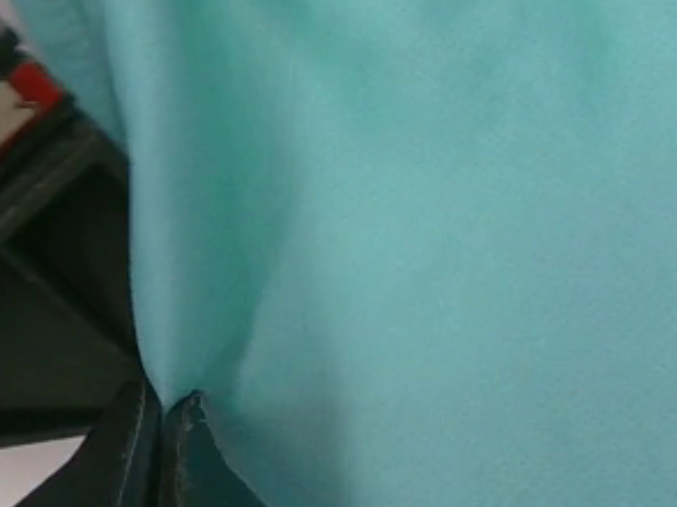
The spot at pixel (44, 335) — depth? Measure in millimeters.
about 154 millimeters

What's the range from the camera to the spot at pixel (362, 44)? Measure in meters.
about 0.186 meters

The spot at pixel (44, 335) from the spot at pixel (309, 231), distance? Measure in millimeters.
about 58 millimeters

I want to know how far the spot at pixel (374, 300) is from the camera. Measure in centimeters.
about 18.6 centimeters

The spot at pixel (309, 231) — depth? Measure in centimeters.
about 18.4 centimeters

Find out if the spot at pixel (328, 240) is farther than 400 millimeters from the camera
no

